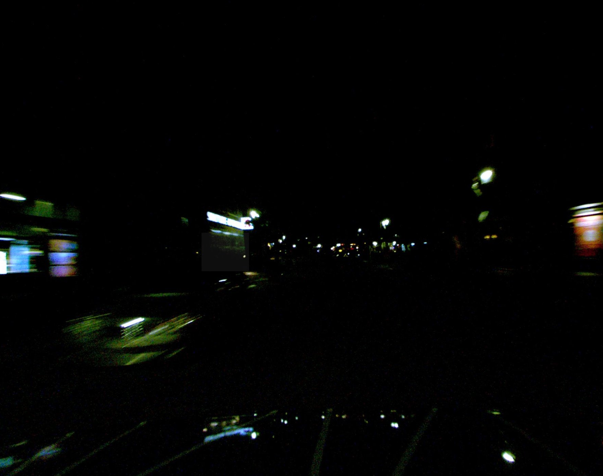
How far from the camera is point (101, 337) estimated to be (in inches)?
167

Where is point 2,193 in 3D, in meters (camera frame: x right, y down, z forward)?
(-6.59, -0.96, 7.75)

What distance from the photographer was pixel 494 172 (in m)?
19.7

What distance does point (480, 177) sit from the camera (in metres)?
19.1

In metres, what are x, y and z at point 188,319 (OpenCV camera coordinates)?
(-1.53, 1.16, 4.51)

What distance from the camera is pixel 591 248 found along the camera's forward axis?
13.3 metres

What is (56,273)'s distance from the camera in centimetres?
915

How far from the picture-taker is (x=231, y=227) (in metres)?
23.5

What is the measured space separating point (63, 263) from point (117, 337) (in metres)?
6.93

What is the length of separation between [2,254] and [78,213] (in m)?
1.99

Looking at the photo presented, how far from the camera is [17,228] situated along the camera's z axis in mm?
8054

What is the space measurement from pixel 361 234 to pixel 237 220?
873 inches

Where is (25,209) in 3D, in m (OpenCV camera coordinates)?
(-7.79, -0.79, 9.85)

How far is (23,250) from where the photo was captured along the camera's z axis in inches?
323

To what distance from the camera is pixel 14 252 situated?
7973mm
